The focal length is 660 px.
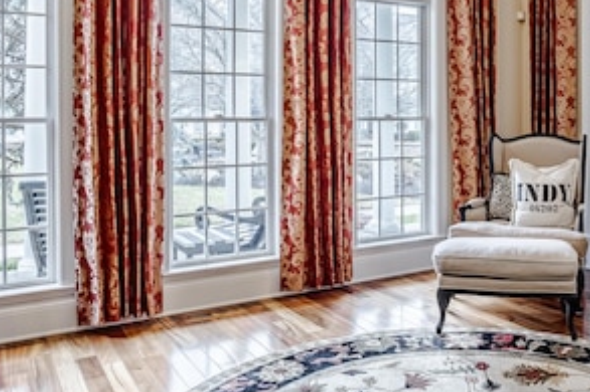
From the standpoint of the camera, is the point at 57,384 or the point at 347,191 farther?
the point at 347,191

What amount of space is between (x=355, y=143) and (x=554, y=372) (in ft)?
7.56

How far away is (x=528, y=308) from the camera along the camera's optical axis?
4.04m

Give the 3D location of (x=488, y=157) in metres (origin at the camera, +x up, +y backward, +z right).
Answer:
(0.29, -4.98, 1.50)

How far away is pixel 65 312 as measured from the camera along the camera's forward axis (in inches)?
160

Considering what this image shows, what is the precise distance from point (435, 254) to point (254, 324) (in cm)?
114

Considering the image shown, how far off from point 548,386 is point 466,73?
2.78 metres

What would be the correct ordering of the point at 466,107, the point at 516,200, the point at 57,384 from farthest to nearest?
the point at 466,107 > the point at 516,200 > the point at 57,384

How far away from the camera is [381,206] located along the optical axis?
5.16 meters

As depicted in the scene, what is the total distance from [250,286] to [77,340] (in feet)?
3.60

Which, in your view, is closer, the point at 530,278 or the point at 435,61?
the point at 530,278

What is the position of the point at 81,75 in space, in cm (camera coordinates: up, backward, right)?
(68, -382, -116)

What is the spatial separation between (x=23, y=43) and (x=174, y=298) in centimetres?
175

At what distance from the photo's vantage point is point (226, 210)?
4609 millimetres

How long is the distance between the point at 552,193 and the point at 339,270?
5.15 ft

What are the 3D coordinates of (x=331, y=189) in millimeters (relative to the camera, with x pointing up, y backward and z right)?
(50, -4644, 266)

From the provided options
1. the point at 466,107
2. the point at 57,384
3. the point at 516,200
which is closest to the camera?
the point at 57,384

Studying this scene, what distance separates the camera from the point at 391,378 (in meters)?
3.09

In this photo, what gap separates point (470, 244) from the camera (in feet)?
11.9

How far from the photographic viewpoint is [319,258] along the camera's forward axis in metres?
4.68

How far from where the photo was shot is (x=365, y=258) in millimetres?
4949

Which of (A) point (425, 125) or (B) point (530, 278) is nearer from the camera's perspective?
(B) point (530, 278)

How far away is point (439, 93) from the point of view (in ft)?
16.6
